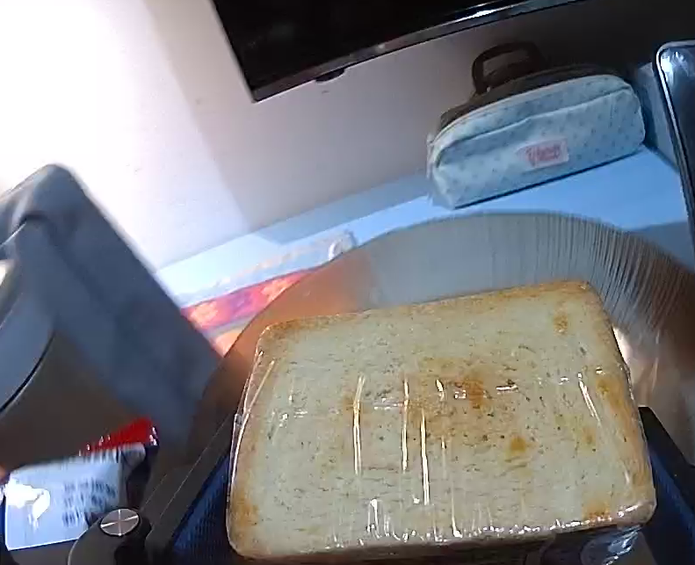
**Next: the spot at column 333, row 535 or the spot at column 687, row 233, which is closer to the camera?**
the spot at column 333, row 535

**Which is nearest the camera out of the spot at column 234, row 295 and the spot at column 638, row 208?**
the spot at column 638, row 208

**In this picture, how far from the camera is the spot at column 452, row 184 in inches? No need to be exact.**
18 in

